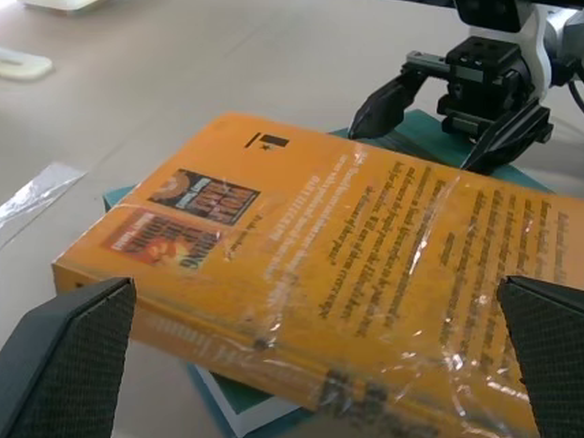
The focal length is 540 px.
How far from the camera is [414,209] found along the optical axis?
259mm

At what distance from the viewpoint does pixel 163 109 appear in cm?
45.1

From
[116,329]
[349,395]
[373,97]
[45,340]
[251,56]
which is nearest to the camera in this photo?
[45,340]

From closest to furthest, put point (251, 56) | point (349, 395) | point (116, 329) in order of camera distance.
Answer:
point (116, 329) → point (349, 395) → point (251, 56)

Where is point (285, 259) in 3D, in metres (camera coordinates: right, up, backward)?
(-0.003, -0.018, -0.227)

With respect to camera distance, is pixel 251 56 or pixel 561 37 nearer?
pixel 561 37

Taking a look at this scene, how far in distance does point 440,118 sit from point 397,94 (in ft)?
0.322

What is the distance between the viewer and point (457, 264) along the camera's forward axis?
230 millimetres

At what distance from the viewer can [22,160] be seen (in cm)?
37.6

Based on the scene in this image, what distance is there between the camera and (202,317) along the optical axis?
20.0 centimetres

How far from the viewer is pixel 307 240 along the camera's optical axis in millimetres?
237

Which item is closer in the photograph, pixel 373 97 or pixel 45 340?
pixel 45 340

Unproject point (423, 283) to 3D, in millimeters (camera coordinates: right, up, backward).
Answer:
(53, -26, -220)

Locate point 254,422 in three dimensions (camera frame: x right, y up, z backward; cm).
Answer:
(-1.6, -8.6, -22.0)

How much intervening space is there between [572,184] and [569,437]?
14.86 inches

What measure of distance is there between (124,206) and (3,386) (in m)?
0.194

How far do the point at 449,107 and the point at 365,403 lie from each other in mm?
258

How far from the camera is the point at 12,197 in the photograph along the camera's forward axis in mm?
341

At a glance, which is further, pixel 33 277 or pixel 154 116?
pixel 154 116

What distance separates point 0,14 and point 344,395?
0.601 m

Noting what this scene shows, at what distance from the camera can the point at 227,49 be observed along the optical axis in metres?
0.560

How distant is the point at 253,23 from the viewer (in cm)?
62.4

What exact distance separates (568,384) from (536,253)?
0.557ft
